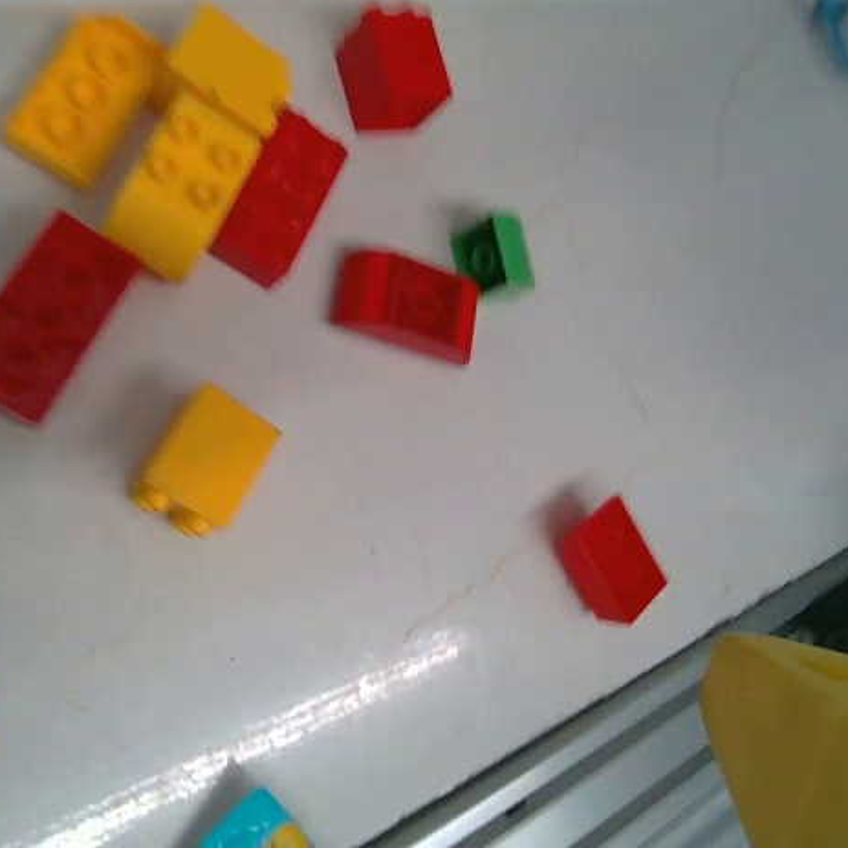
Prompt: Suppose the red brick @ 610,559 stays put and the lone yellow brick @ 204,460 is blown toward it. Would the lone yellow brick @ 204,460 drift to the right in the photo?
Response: yes

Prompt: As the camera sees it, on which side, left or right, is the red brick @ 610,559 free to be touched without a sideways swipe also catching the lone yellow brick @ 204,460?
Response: right

